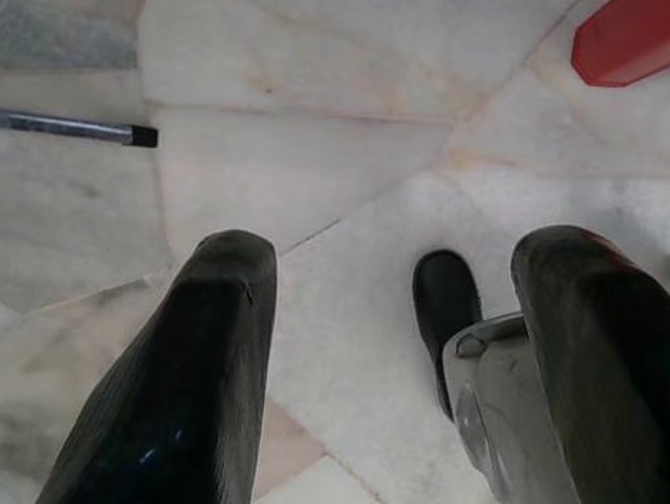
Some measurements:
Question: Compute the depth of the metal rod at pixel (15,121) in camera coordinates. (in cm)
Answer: 62.7 centimetres

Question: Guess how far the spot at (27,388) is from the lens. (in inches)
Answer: 27.6 inches

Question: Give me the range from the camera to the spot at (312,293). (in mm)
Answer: 659 millimetres

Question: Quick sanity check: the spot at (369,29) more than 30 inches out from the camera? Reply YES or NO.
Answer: NO

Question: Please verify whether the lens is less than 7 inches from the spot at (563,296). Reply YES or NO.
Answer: YES

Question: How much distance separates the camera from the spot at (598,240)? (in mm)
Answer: 89 millimetres

